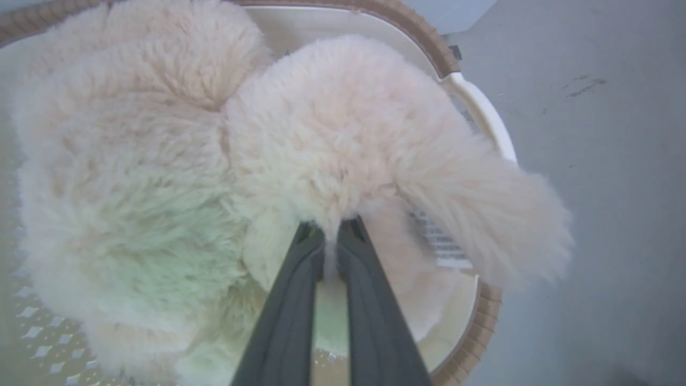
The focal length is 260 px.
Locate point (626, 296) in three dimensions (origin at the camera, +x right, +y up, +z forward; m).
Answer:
(0.371, -0.141, 0.314)

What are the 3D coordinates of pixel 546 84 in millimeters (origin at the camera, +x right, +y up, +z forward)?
(276, 136, 336)

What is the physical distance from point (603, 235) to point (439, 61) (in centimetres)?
35.5

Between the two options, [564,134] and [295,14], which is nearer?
[295,14]

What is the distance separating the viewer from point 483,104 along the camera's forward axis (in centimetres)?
13.8

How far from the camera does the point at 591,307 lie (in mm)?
307

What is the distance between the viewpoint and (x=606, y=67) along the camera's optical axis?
35.1 cm

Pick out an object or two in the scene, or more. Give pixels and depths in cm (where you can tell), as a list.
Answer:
- beige shaggy plush laundry (161, 161)
- cream basket (477, 108): 13.9 cm
- white tag (439, 242)

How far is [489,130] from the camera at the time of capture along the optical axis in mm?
135

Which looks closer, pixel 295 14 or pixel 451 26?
pixel 295 14

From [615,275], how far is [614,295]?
26 millimetres

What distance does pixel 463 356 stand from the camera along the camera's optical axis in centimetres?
13.3

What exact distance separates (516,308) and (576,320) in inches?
3.32

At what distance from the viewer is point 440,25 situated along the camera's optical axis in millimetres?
261

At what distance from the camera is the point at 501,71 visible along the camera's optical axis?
12.99 inches

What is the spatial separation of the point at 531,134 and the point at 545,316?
0.731 ft

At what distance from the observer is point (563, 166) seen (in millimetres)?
327

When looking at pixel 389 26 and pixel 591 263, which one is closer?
pixel 389 26
